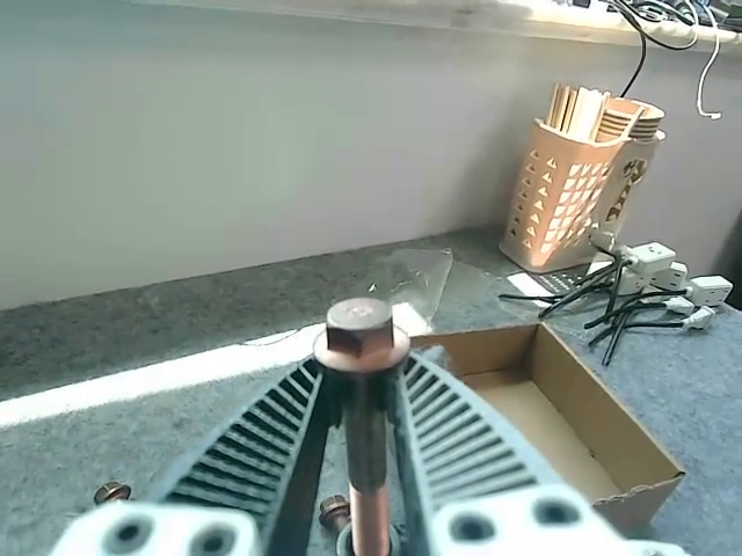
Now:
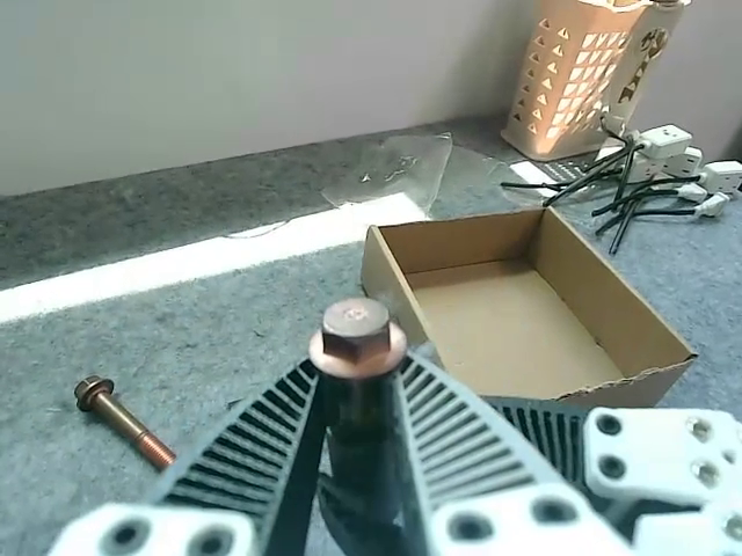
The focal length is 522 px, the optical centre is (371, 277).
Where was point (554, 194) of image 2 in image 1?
[549, 305]
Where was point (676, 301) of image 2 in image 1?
[668, 414]
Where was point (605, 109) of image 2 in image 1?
[595, 225]
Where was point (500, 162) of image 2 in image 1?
[497, 278]
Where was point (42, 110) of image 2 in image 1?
[85, 228]
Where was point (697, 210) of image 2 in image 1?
[685, 323]
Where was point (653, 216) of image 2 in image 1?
[643, 328]
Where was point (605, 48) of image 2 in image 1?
[590, 175]
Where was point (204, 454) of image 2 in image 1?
on the gripper
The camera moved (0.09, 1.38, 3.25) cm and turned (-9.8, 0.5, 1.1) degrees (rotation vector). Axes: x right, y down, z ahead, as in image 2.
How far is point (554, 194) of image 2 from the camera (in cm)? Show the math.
In image 1: (549, 305)
Lens distortion: small
With the camera's turn undone = (549, 305) rotated by (9.8, -0.5, -1.1) degrees = (545, 212)
Parallax in y = 212 - 194 = 18 px
Pixels from centre = 212 - 277 = -65 px
Depth = (focal length * move down - pixels from centre * move ahead) / parallax = (522 * 1.38 - (-65) * 3.25) / 18 = (720.36 - (-211.25)) / 18 = 931.61 / 18 = 51.8 cm
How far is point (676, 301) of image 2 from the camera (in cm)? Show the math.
In image 1: (668, 414)
Lens distortion: small
With the camera's turn undone = (668, 414) rotated by (9.8, -0.5, -1.1) degrees = (655, 316)
Parallax in x = 655 - 676 = -21 px
Pixels from centre = 655 - 371 = 284 px
Depth = (focal length * move right - pixels from centre * move ahead) / parallax = (522 * 0.09 - 284 * 3.25) / (-21) = (46.98 - 923) / (-21) = -876.02 / (-21) = 41.7 cm
